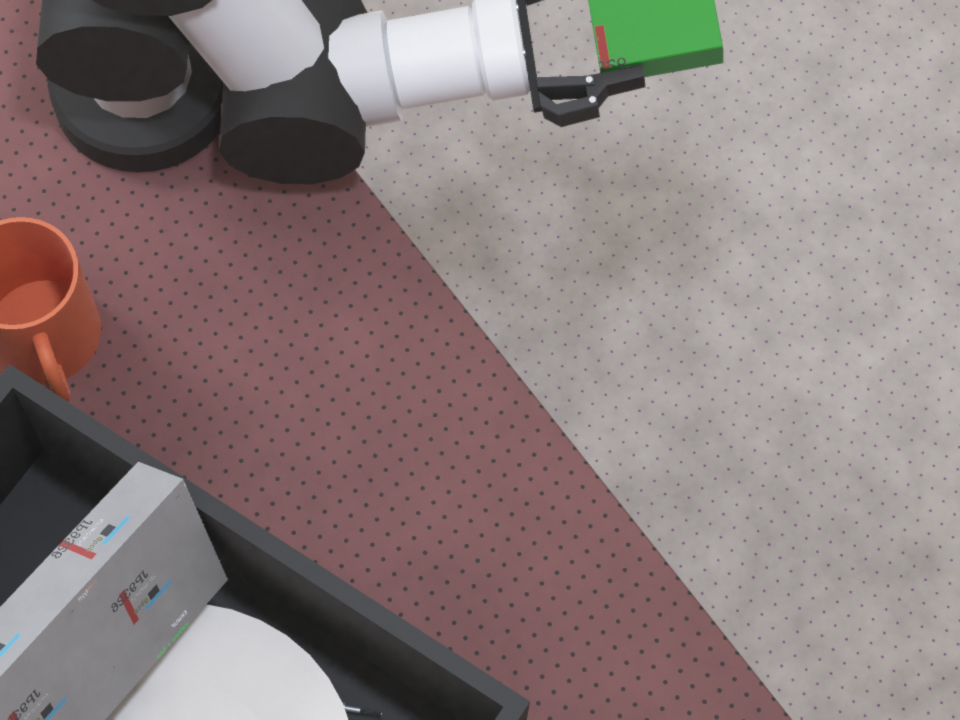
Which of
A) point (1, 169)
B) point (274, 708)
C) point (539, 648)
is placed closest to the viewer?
point (274, 708)

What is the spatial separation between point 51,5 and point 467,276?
3.137 feet

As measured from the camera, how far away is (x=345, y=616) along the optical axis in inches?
51.64

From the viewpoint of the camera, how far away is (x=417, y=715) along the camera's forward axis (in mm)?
1373

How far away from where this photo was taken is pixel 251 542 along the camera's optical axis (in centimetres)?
129.4

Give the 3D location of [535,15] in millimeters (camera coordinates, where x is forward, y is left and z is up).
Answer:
(2409, -65, 401)

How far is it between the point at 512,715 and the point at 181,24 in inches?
19.73

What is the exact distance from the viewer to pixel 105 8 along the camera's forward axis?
1358mm

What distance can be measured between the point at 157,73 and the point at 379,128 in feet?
3.113

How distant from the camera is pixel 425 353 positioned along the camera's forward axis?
147.4 centimetres

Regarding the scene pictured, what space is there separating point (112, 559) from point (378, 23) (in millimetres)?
428

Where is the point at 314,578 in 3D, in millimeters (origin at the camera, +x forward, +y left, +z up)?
(1286, 103, -136)

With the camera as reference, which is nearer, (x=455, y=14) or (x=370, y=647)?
(x=370, y=647)

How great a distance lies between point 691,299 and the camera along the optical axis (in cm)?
227.7

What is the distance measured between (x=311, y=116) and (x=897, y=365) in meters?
1.035

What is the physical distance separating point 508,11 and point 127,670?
516mm

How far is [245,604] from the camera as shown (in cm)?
140.0

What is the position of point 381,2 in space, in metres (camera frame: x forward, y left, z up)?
(2.412, 0.115, 0.417)

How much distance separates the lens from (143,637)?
4.219 ft

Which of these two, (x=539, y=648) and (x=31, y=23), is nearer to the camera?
(x=539, y=648)

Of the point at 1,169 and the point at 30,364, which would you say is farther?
the point at 1,169

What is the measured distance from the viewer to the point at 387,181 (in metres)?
2.324

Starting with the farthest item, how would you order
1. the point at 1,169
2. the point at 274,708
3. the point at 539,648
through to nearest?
the point at 1,169 → the point at 539,648 → the point at 274,708
